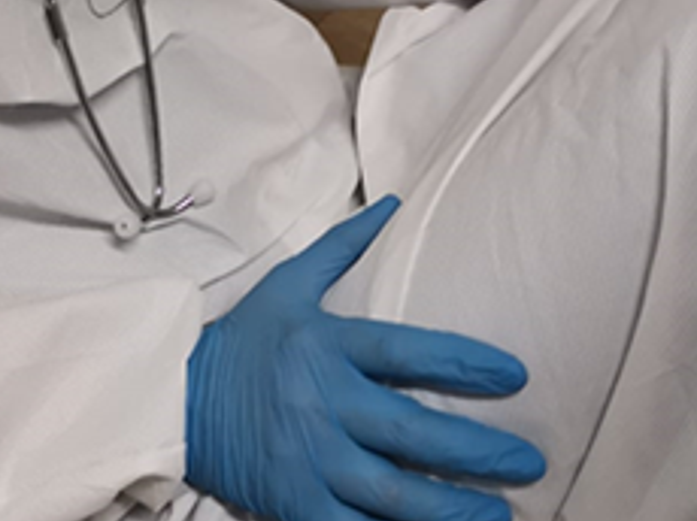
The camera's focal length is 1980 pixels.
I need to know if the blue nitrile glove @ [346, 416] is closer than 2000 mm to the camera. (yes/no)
yes
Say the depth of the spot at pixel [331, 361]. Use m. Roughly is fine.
Around 0.98 m.
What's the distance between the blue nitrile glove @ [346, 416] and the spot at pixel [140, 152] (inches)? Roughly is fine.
Straight line: 8 in.
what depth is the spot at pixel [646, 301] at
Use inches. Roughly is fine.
36 in, roughly.
